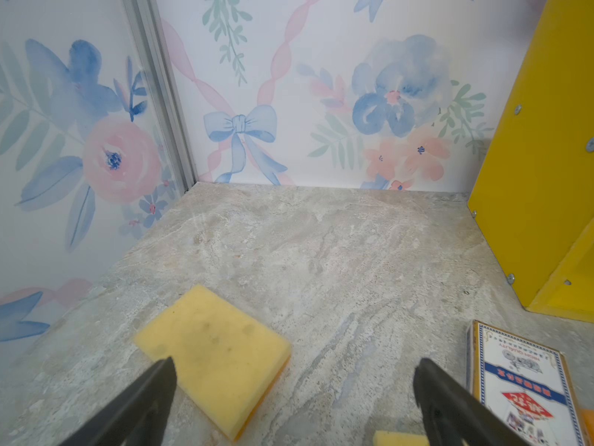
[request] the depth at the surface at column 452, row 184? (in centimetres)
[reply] Somewhere near 46.3 centimetres.
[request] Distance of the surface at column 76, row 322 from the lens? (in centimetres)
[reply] Depth: 24.0 centimetres.
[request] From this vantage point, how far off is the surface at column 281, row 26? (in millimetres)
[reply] Around 387 millimetres.
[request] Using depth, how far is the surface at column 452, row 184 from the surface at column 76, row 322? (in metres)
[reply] Estimated: 0.572 metres.
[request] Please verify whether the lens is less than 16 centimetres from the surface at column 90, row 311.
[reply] nope
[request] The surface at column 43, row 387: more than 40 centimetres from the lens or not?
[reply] nope
